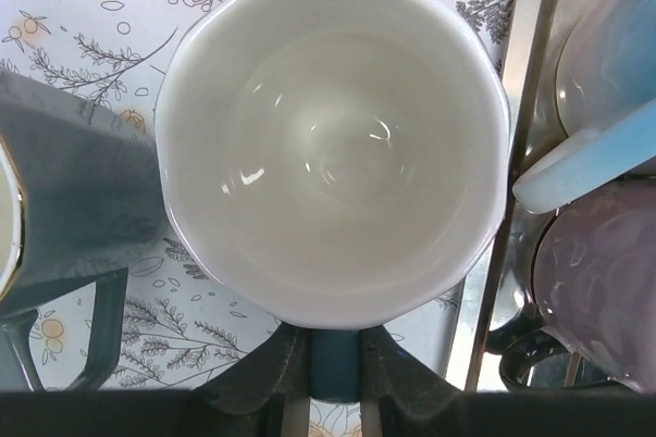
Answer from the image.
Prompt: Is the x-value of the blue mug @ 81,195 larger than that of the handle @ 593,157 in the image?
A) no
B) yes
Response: A

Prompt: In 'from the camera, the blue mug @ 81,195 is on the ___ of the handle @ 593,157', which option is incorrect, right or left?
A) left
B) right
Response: B

